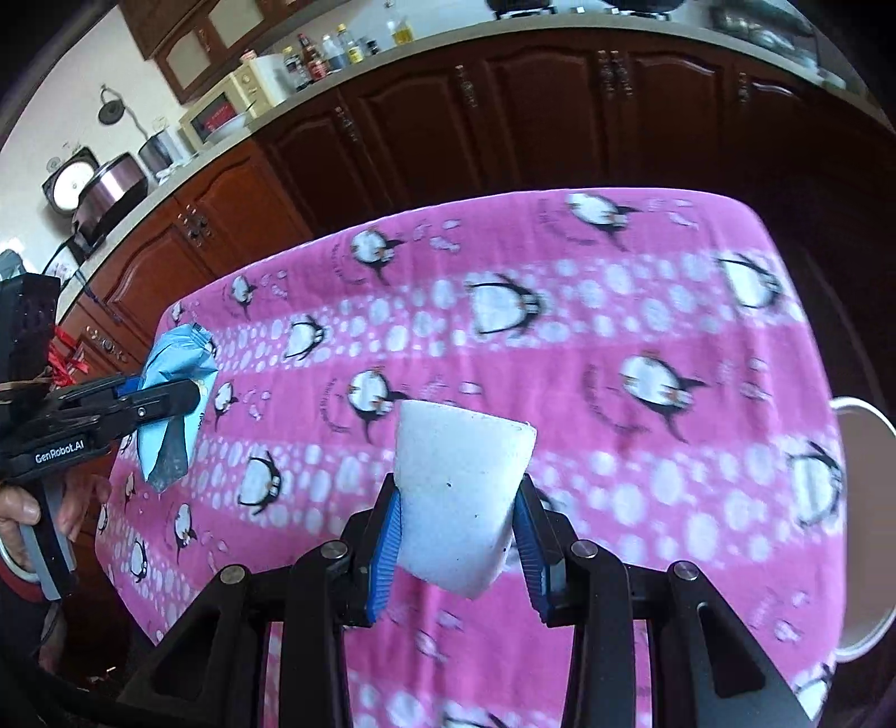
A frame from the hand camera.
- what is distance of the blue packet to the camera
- 5.4 inches.
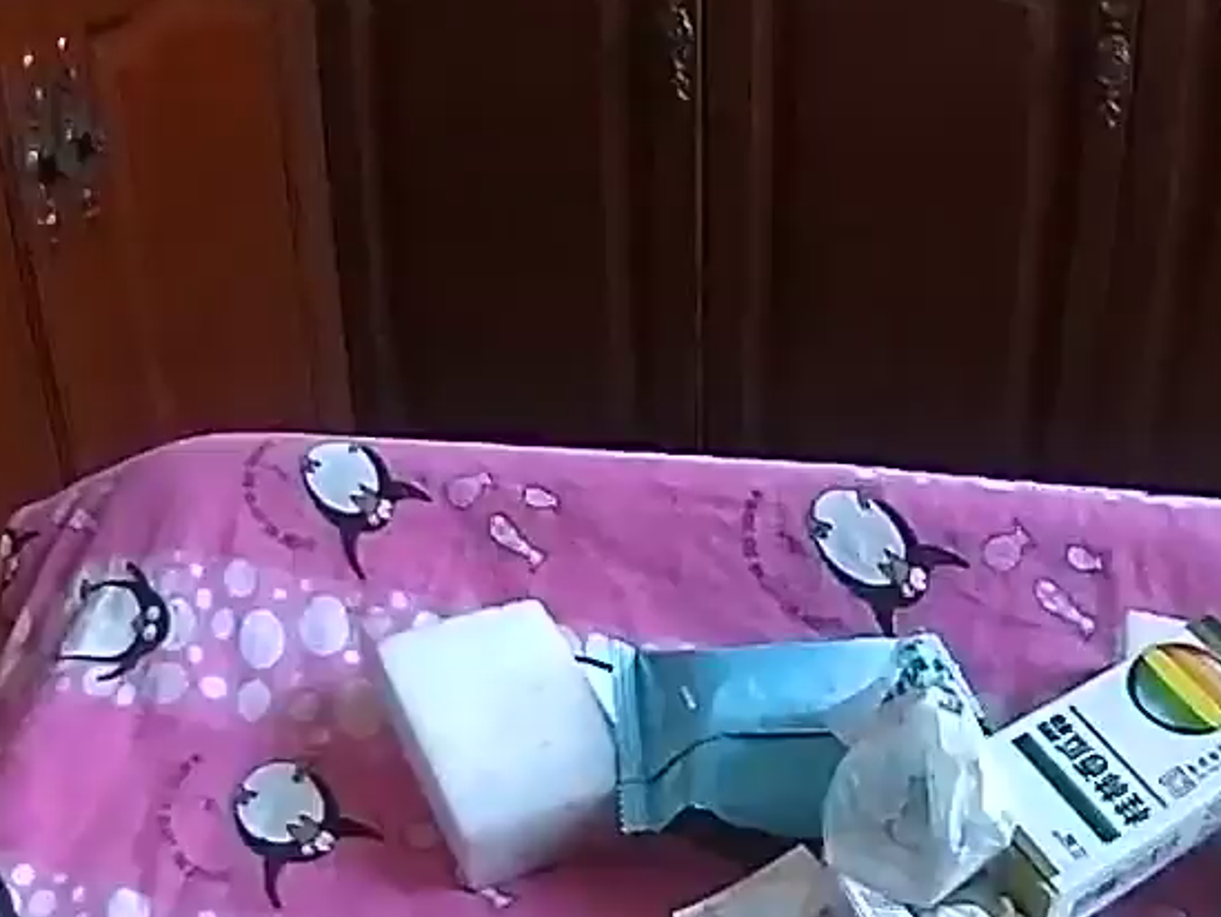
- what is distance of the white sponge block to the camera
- 16.1 inches.
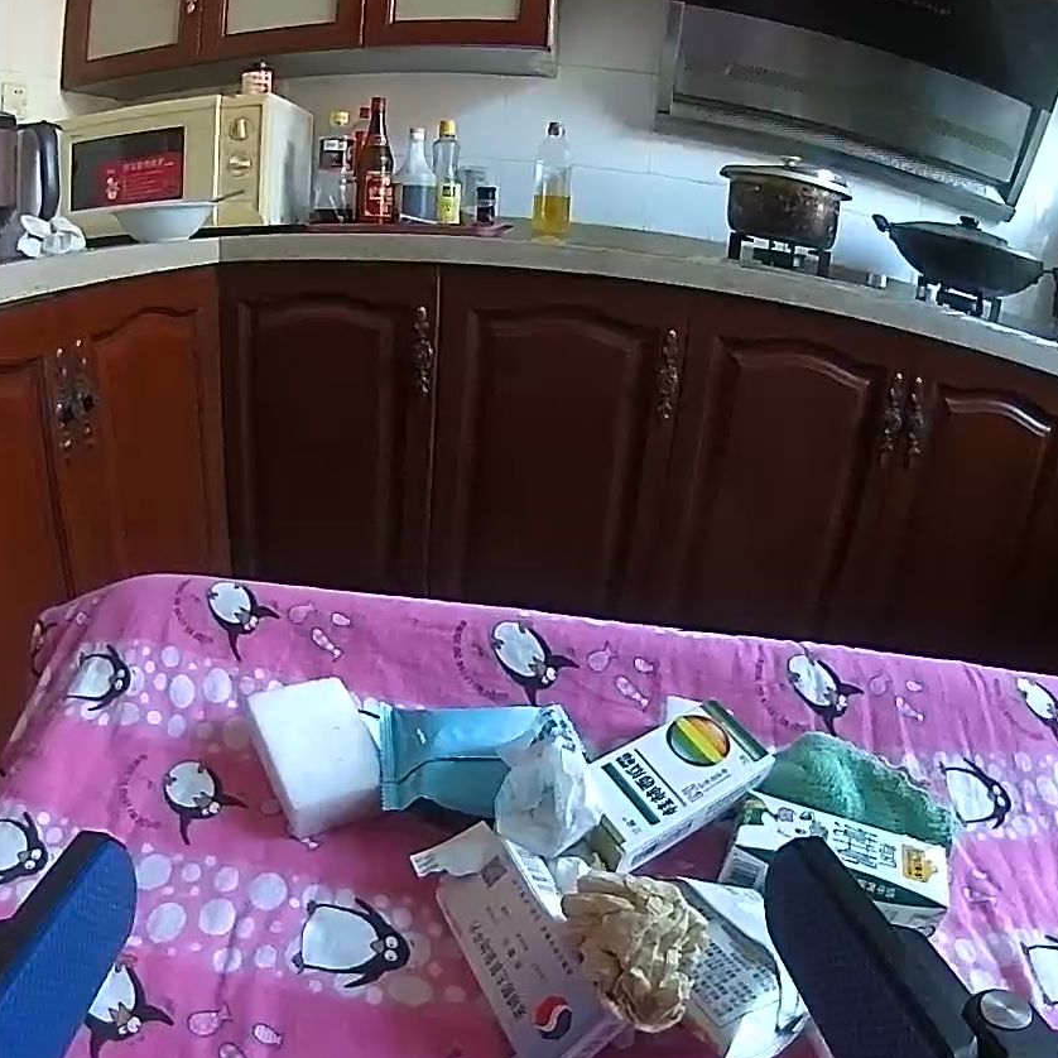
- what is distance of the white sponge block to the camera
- 16.1 inches.
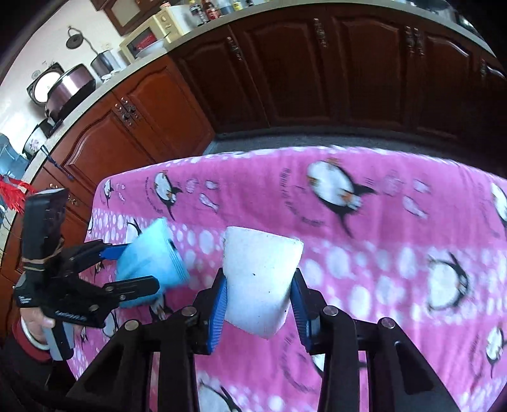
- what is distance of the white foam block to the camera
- 4.0 inches.
